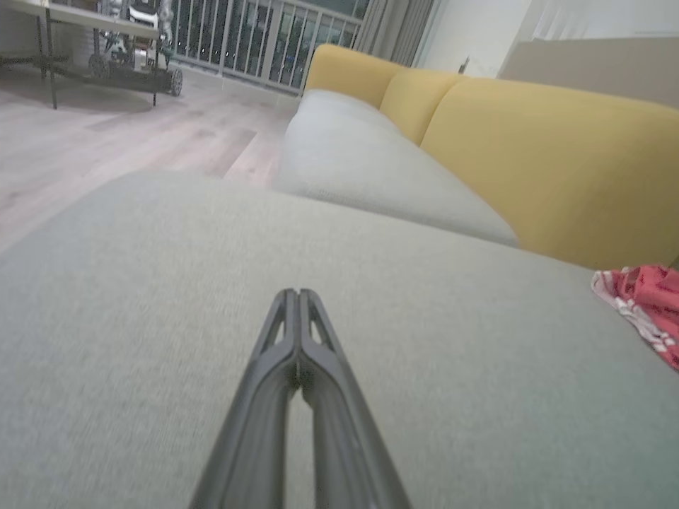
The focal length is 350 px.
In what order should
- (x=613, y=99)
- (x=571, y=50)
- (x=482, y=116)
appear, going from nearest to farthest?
1. (x=613, y=99)
2. (x=482, y=116)
3. (x=571, y=50)

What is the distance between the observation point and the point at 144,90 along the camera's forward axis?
92.11 inches

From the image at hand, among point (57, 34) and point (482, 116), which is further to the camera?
point (57, 34)

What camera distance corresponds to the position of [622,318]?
46.0 cm

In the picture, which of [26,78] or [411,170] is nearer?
[411,170]

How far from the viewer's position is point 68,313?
0.21 m

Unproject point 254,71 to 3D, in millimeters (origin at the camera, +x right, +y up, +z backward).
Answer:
(-928, 2023, -3770)

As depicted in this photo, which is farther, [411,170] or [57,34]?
[57,34]

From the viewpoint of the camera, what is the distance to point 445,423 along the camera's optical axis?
0.794ft

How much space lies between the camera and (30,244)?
26.5cm

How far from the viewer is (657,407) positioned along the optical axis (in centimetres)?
33.1

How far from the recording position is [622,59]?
3.875 ft

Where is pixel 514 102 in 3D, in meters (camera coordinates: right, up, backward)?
(0.531, 0.465, -1.132)

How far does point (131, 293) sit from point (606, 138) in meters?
0.92

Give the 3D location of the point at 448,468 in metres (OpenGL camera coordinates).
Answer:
(0.068, -0.135, -0.219)

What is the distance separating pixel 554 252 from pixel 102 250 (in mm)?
888

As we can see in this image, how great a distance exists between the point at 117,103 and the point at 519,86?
2.19 meters

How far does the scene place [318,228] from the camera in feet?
1.40

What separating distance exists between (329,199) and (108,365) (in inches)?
22.55

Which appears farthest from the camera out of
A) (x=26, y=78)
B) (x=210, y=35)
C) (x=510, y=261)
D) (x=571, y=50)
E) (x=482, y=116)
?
(x=210, y=35)

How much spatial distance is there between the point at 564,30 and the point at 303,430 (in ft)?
7.41

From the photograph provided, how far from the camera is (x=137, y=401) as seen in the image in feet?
0.59

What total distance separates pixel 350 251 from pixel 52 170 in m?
1.27
